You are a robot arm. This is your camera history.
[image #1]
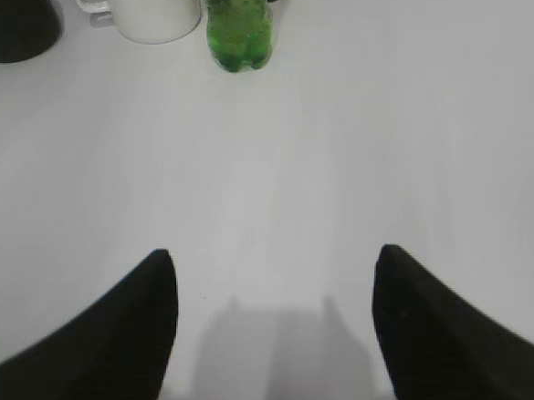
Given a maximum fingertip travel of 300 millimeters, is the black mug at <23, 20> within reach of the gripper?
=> no
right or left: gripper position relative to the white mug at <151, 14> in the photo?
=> right
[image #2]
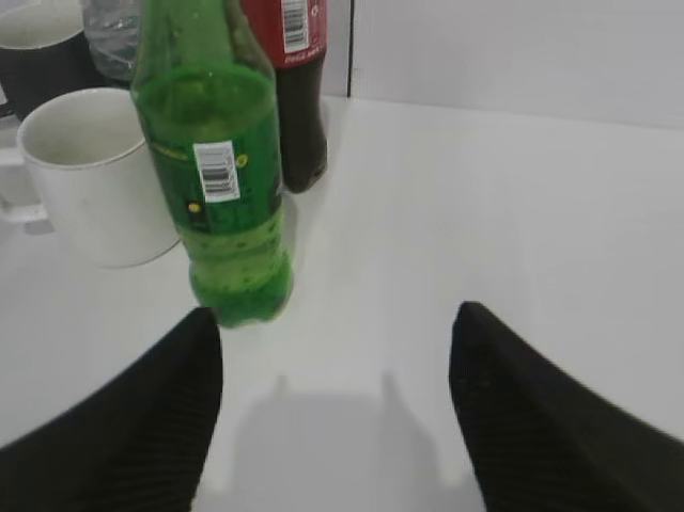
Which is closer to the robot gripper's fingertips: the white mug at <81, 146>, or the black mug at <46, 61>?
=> the white mug
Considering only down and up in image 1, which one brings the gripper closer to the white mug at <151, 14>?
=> up
